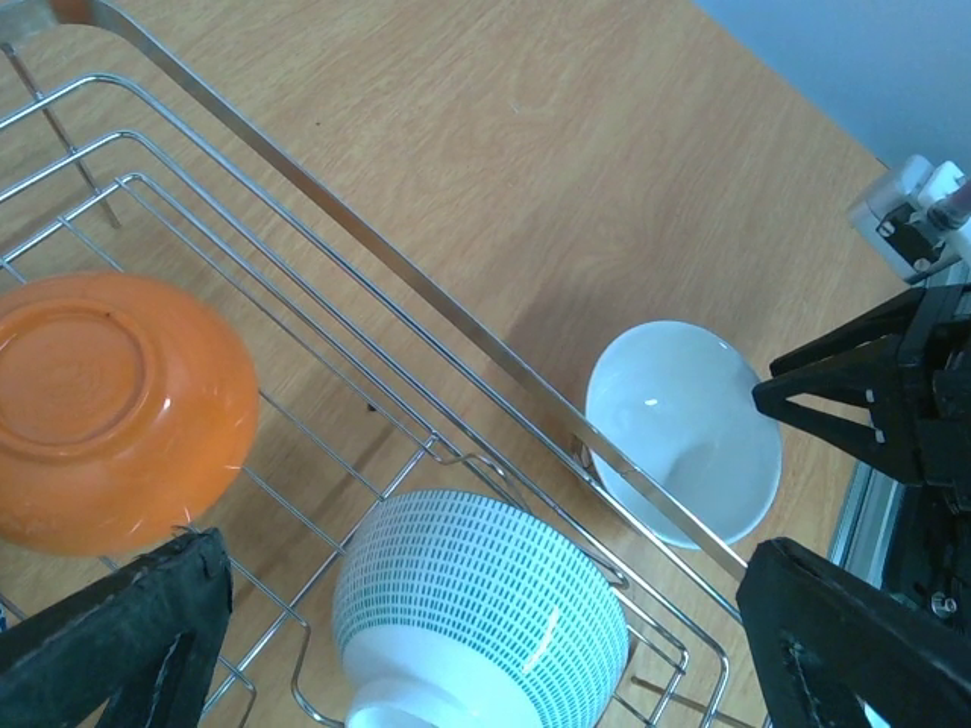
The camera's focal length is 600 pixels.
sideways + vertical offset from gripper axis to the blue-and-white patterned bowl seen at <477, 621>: Left 0.3 cm, then down 7.4 cm.
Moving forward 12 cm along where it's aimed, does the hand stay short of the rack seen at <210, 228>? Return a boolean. True
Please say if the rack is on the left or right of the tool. Left.
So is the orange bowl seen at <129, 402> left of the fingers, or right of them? Left.
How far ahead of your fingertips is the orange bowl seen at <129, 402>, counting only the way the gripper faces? Around 10.3 cm.
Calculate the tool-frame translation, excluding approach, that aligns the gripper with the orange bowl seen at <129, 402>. Left 12.3 cm, then down 3.0 cm.
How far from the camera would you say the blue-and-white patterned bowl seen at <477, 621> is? Around 17.6 cm.
